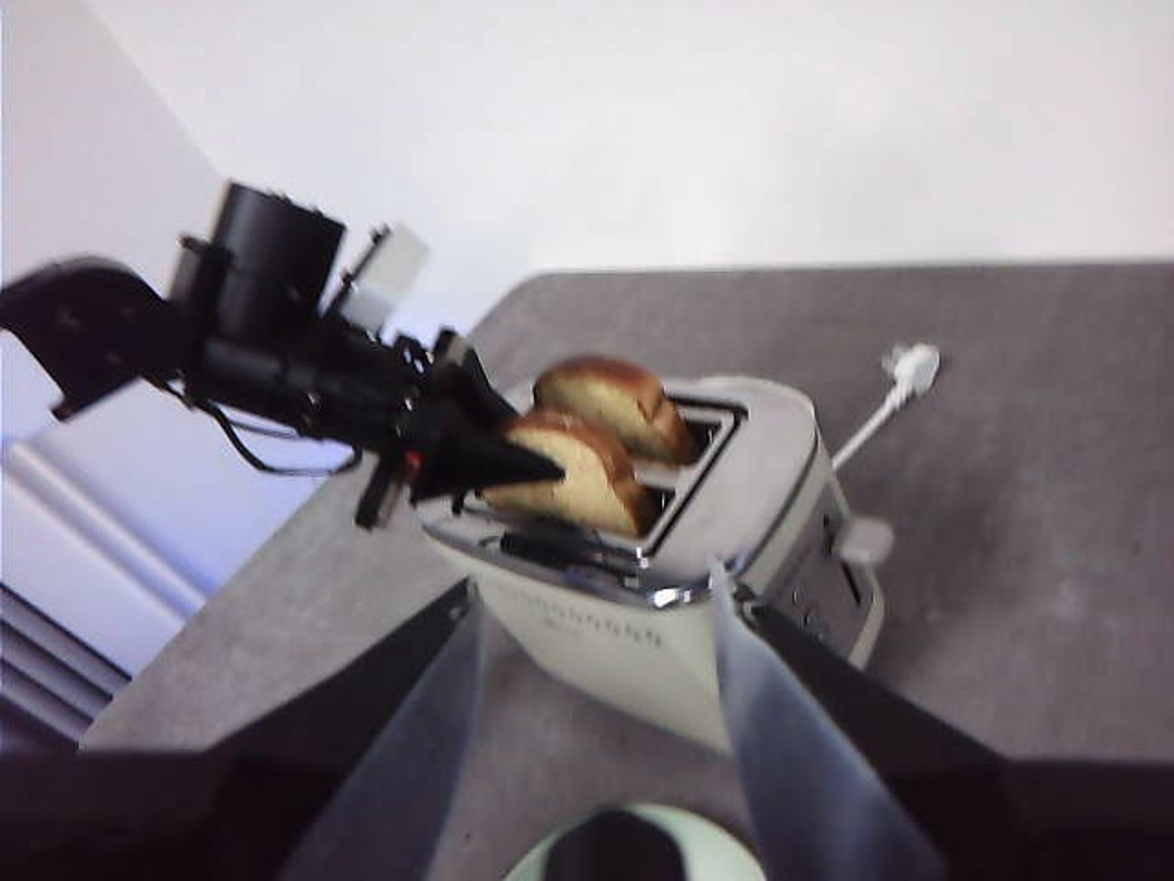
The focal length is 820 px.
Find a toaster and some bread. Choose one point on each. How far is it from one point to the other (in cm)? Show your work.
Toaster: at (609, 610), depth ≈ 42.0 cm
Bread: at (617, 395), depth ≈ 47.0 cm
Offset in the image plane ≈ 11.2 cm
Depth offset = 47.0 - 42.0 = 5.0 cm
Straight-line distance = √(offset in the image plane² + depth offset²) = √(11.2² + 5.0²) = 12.3 cm
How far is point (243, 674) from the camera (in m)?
0.772
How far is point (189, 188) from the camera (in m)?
1.306
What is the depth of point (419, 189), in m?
1.160
